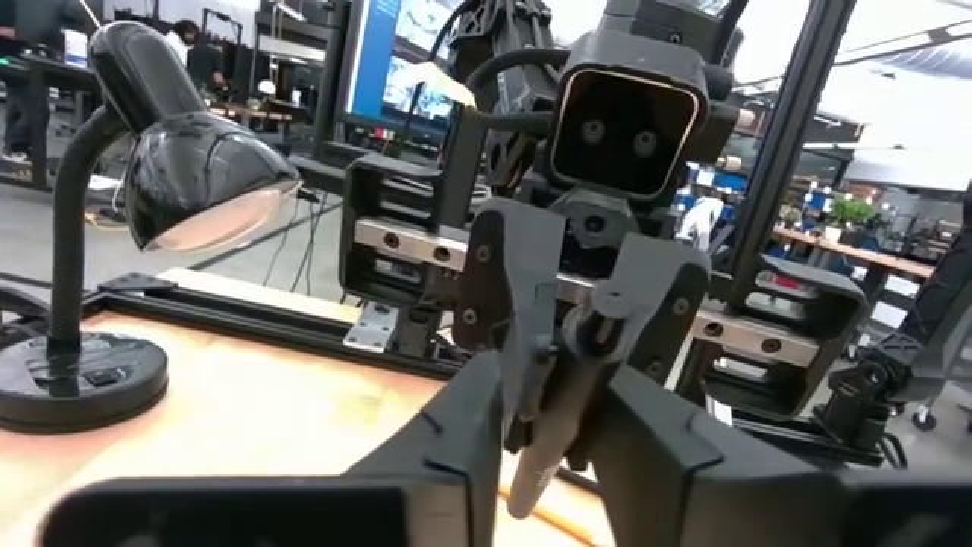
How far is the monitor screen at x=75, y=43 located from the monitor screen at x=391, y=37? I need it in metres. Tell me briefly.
roughly 3.631 meters

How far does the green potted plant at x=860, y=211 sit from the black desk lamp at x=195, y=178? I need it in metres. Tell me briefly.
They're about 5.431 meters apart.

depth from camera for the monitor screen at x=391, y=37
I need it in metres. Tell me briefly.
The depth is 1.172 meters.

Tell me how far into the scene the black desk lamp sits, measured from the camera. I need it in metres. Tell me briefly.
Somewhere near 0.350 meters.

